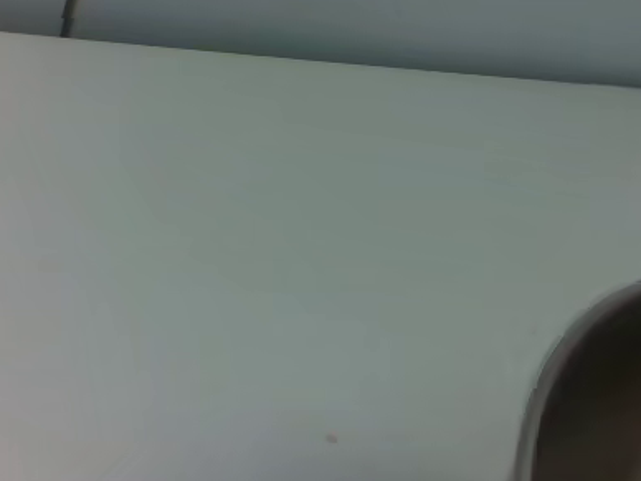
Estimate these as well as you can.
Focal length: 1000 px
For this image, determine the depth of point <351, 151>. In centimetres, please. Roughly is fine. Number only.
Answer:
43
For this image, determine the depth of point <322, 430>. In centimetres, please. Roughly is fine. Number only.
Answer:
31
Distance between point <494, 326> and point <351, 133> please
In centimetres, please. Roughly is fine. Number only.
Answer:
11
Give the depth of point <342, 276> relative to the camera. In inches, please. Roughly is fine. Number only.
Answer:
14
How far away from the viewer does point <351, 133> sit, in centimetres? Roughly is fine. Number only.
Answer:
44
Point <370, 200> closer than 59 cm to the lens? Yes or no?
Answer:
Yes
